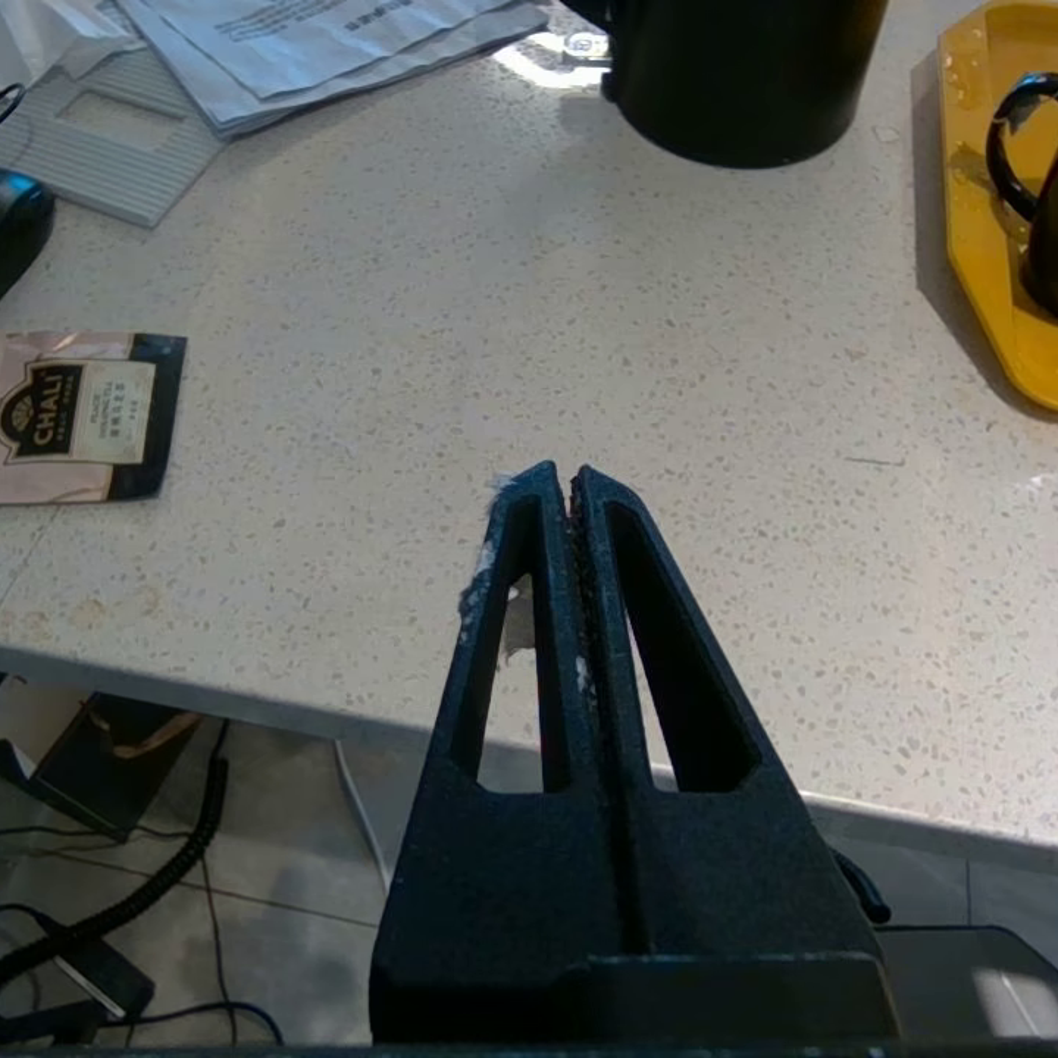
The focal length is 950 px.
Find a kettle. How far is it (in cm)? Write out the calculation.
Location: (733, 78)
Endpoints: (601, 83), (861, 83)
Size in the image = 861 − 601 = 260 px
Physical size ≈ 13.8 cm
Depth = focal length × physical size / size in the image = 950 × 13.8 / 260 = 50.4 cm
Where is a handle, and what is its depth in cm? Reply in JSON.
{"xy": [1041, 85], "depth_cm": 40.4}
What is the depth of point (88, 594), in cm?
38.7
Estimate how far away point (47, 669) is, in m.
0.384
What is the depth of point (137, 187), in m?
0.499
